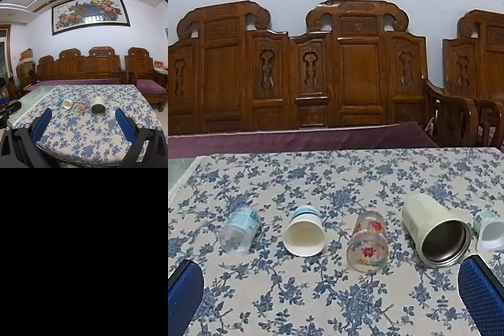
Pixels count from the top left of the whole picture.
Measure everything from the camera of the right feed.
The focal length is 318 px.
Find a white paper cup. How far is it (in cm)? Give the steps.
Pixel: (304, 232)
Edge pixels: (283, 231), (324, 231)
Size in the image = 324 − 283 = 41 px
Actual size ≈ 6.8 cm
Distance from the camera = focal length × actual size / size in the image = 318 × 6.8 / 41 = 52.7 cm
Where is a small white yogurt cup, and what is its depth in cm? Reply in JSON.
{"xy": [491, 231], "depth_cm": 51.1}
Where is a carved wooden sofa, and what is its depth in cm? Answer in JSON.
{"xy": [281, 89], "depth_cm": 155.4}
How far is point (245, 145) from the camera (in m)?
1.371
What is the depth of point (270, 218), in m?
0.634
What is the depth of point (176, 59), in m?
1.506
